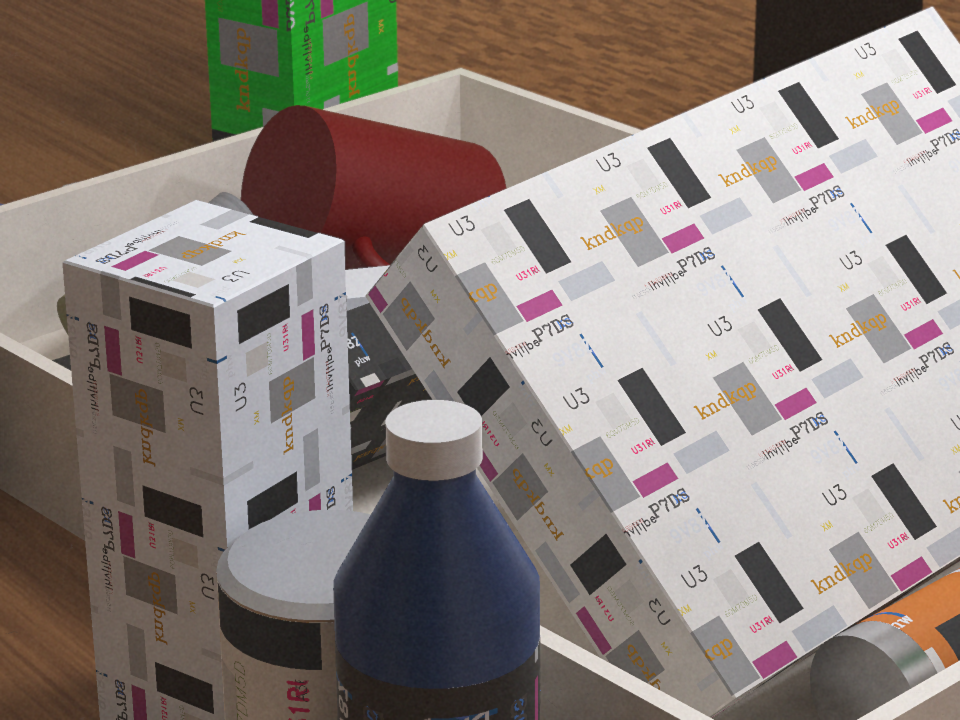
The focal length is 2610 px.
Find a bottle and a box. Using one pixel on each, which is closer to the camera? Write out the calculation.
Bottle: at (436, 587), depth ≈ 80.5 cm
Box: at (197, 430), depth ≈ 90.1 cm
Compare the depths: 80.5 < 90.1
Answer: bottle
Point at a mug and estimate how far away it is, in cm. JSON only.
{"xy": [362, 179], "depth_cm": 127.4}
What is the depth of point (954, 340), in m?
1.059
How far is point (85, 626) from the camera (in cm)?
106.9
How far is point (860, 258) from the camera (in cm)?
105.8
